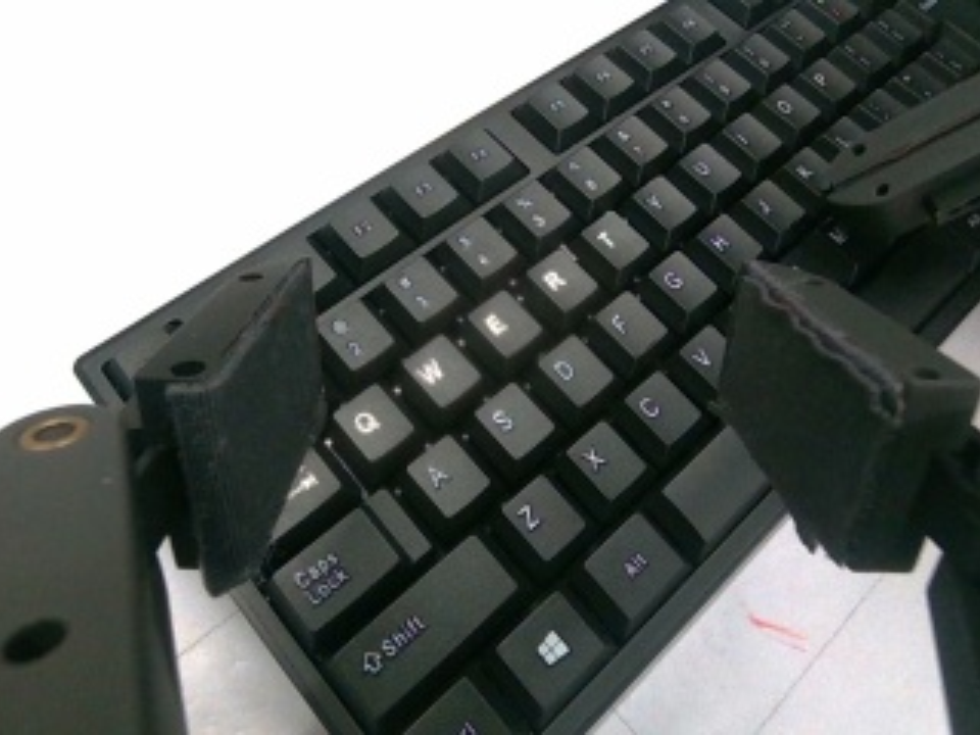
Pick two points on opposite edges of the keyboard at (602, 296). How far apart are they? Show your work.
Real span: about 12.9 cm
Opposite edges: (487, 112), (756, 544)
Span in pixels = sqrt((756 - 487)^2 + (544 - 112)^2) = 509 px
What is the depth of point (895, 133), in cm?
16.3
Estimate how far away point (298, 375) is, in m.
0.10
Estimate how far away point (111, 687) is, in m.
0.05
